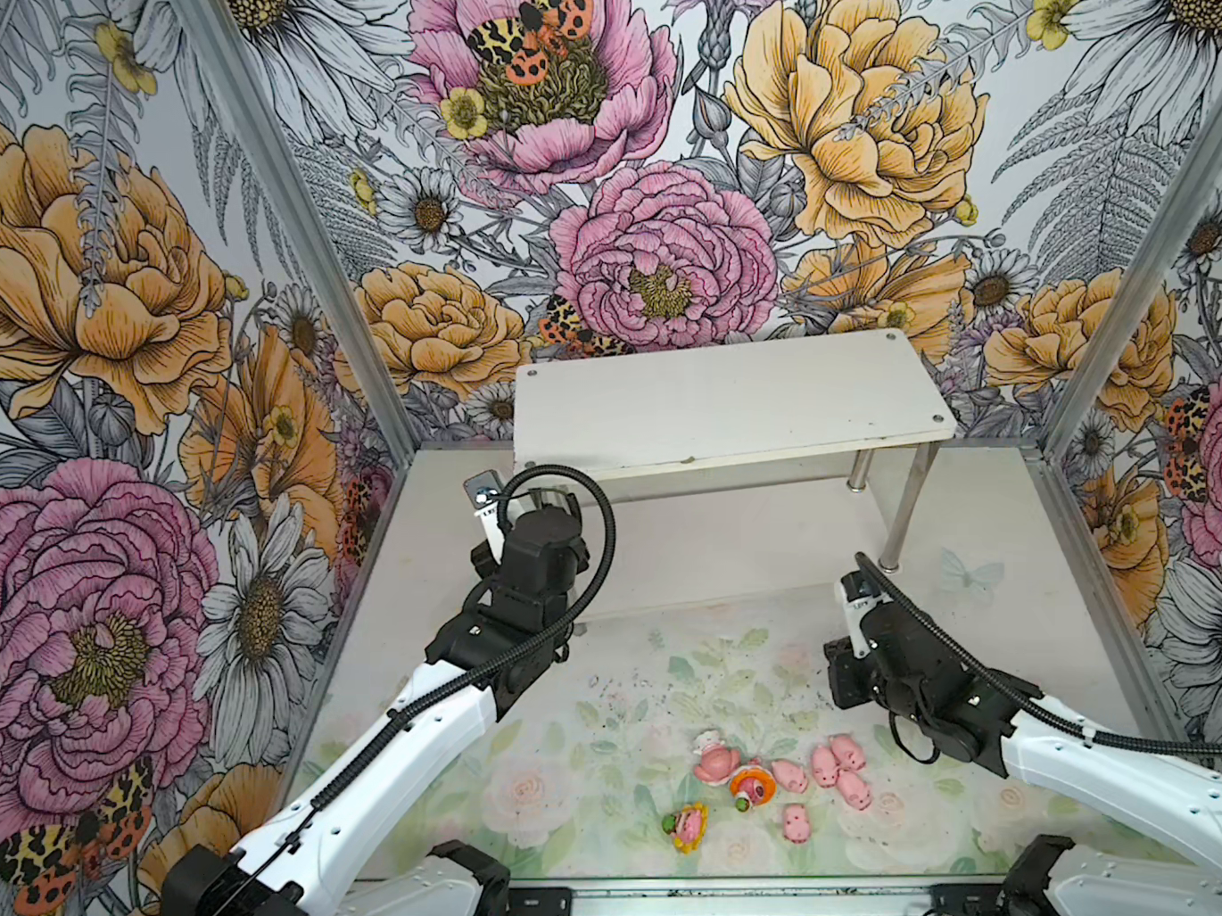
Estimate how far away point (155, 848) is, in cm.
69.0
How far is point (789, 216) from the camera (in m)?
0.950
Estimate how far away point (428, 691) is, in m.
0.502
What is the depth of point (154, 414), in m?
0.686
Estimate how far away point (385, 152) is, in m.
0.873
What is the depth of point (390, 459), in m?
1.214
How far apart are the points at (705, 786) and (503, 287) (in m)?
0.766
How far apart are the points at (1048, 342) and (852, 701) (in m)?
0.735
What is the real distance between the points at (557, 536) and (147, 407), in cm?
46.1
